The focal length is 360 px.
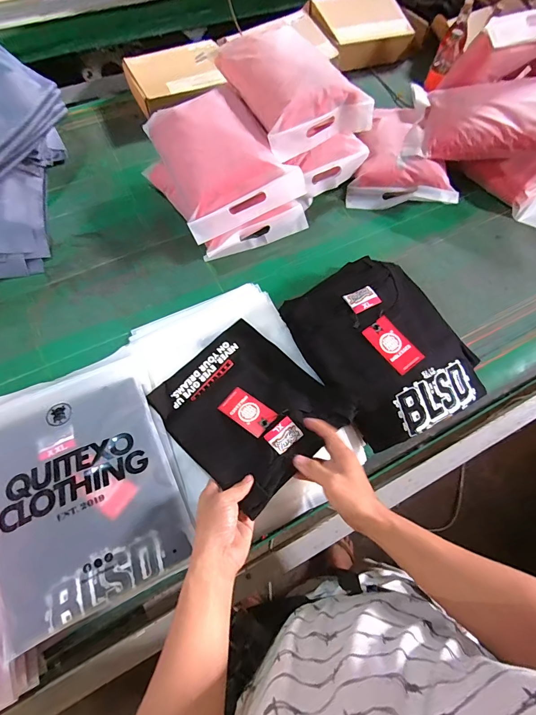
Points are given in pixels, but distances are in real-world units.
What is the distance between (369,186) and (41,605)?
0.976 metres

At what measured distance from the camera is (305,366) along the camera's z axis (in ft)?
2.086

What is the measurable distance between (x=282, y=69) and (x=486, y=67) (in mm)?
518

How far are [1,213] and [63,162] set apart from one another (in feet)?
0.939

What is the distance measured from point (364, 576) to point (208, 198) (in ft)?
2.339

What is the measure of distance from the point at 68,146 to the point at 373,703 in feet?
4.083

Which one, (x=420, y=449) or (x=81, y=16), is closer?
(x=420, y=449)

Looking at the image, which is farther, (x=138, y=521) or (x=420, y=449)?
(x=420, y=449)

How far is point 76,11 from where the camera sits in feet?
4.741

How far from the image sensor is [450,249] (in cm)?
79.7

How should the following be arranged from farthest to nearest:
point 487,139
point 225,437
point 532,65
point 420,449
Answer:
point 532,65, point 487,139, point 420,449, point 225,437

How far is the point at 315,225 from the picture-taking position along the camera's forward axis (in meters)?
0.823

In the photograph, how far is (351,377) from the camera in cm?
56.1

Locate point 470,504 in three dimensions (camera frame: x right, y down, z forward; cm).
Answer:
(87.5, 63.3, 154.2)

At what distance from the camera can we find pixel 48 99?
2.590 ft

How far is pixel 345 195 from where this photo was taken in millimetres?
874

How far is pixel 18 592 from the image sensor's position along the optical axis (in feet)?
1.436

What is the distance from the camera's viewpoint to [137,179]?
0.851m

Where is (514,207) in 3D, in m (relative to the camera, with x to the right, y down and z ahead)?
(0.586, -0.356, 0.848)

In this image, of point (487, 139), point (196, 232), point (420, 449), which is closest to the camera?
point (420, 449)

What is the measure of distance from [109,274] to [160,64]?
71.8cm

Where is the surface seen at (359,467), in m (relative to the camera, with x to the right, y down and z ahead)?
(0.122, 0.145, 0.473)
